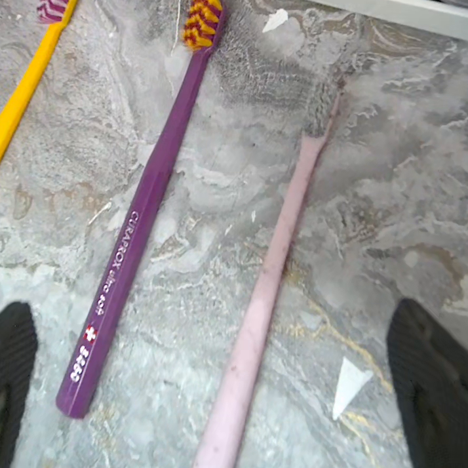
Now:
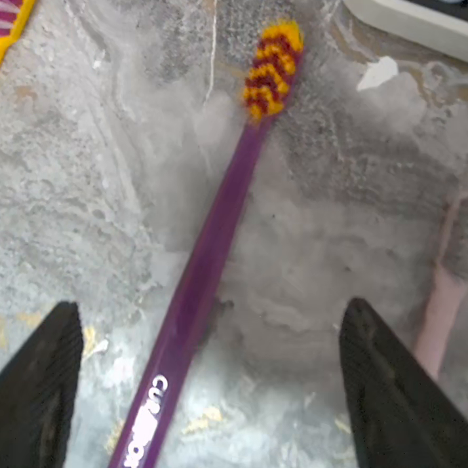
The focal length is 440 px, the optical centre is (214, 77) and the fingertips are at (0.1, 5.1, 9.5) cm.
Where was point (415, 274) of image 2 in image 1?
[295, 144]
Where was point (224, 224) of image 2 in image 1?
[178, 120]
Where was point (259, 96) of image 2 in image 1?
[191, 34]
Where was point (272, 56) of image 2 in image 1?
[198, 9]
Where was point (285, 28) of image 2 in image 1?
out of view
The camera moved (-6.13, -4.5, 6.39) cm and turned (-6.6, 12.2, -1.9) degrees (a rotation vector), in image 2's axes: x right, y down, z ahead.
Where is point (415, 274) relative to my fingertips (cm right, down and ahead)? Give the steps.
Same point in image 1: (295, 144)
Lens distortion: small
With the camera's turn undone = (295, 144) rotated by (6.6, -12.2, 1.9) degrees = (199, 93)
Disparity in x = 199 - 415 = -216 px
Pixels from centre = 199 - 214 = -15 px
Depth = (focal length * move right - pixels from centre * move ahead) / disparity = (440 * (-6.13) - (-15) * 6.39) / (-216) = (-2697.2 - (-95.85)) / (-216) = -2601.35 / (-216) = 12.0 cm
Right of the camera ~ 5.5 cm
Down from the camera ~ 5.0 cm
Offset = (right, down, depth) - fingertips = (5.5, 5.0, 12.0) - (0.1, 5.1, 9.5) = (5.4, -0.1, 2.5) cm
Between the fingers? no
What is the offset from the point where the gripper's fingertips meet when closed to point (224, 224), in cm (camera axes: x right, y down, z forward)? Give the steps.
Same point in image 1: (178, 120)
Lens distortion: small
With the camera's turn undone = (178, 120) rotated by (6.6, -12.2, 1.9) degrees = (80, 67)
Disparity in y = 67 - 224 = -157 px
Pixels from centre = 67 - 77 = -10 px
Depth = (focal length * move down - pixels from centre * move ahead) / disparity = (440 * (-4.5) - (-10) * 6.39) / (-157) = (-1980 - (-63.9)) / (-157) = -1916.1 / (-157) = 12.2 cm
Right of the camera ~ 0.3 cm
Down from the camera ~ 3.8 cm
Offset = (right, down, depth) - fingertips = (0.3, 3.8, 12.2) - (0.1, 5.1, 9.5) = (0.2, -1.3, 2.7) cm
Between the fingers? no
